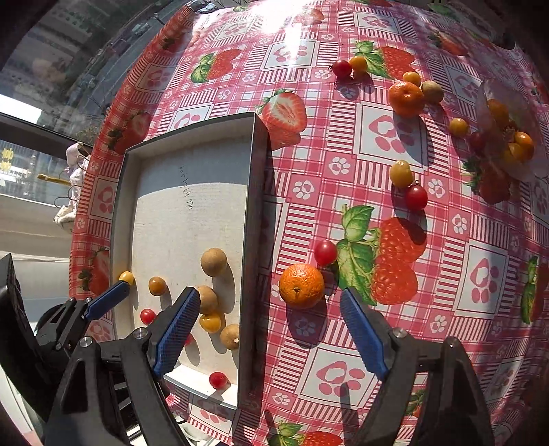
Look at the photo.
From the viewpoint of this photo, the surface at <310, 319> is 0.17 meters away.
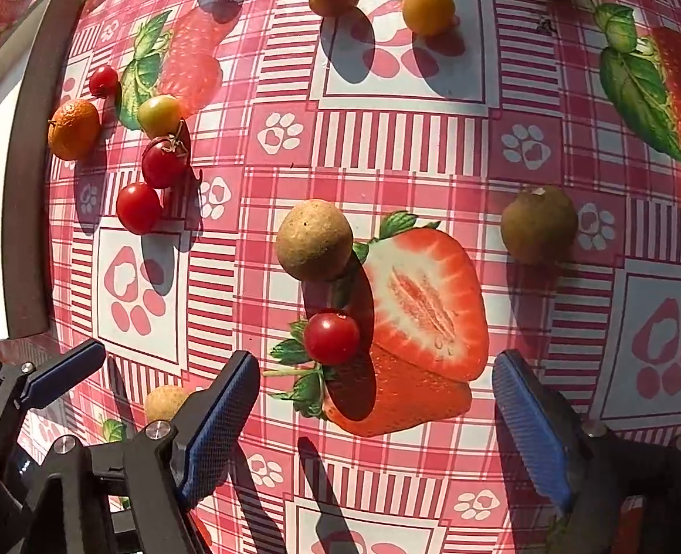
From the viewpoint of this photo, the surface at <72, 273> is 0.18 meters away.
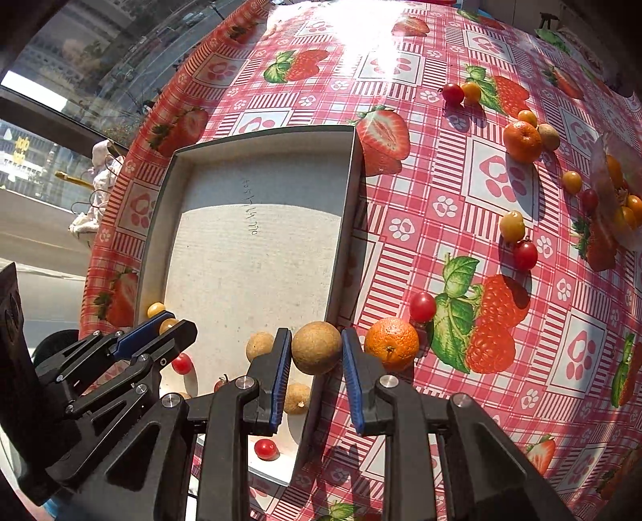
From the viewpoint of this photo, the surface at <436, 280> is 0.16 meters away.
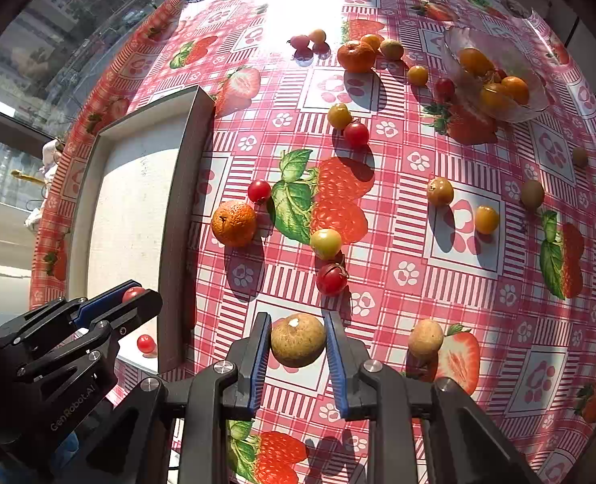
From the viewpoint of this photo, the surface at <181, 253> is 0.21 meters away.
